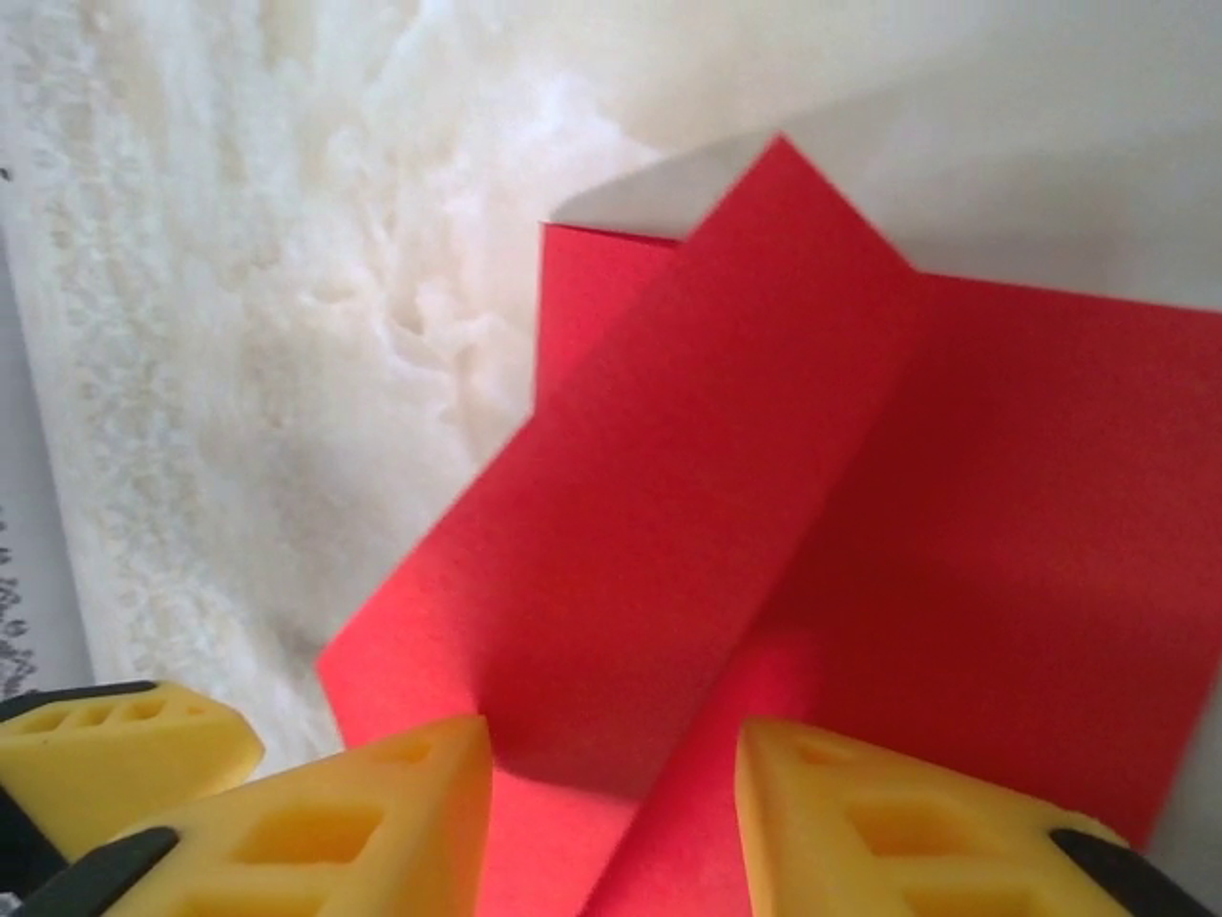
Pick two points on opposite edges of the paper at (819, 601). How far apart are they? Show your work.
Real span ≈ 7.4 cm
Edges: (489, 470), (1181, 746)
Span in pixels = √((1181 − 489)² + (746 − 470)²) = 745 px
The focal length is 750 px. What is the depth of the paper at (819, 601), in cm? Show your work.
Distance from the camera = focal length × real span ÷ span in pixels = 750 × 7.4 ÷ 745 = 7.4 cm
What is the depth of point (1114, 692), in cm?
6.9
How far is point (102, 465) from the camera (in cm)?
40.9
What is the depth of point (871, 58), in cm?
7.9
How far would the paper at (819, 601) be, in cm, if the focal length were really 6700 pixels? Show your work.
Distance from the camera = focal length × real span ÷ span in pixels = 6700 × 7.4 ÷ 745 = 66.6 cm
